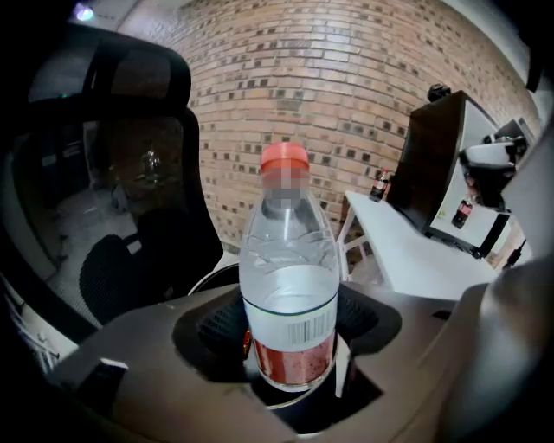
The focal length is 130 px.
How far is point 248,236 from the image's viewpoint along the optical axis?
7.4 centimetres

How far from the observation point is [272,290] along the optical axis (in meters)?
0.061

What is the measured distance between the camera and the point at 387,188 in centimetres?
54.8

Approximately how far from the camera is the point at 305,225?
0.068 meters

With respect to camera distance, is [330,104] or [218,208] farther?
[218,208]

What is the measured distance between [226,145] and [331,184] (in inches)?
24.15

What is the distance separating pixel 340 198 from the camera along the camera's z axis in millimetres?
644

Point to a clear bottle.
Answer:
(287,285)

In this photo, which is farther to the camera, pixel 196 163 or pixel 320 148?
pixel 320 148

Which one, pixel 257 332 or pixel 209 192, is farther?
pixel 209 192

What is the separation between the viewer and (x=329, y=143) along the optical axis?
0.541m

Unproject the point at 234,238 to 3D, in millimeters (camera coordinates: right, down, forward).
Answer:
(-384, 143, 934)

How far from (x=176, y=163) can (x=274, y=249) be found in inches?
12.24

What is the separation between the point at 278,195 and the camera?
2.84 inches

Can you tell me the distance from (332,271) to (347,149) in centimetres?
63.9

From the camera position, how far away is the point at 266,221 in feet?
0.230

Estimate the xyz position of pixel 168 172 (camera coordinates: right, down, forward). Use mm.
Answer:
(-243, -97, 209)

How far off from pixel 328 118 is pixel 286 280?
26.55 inches
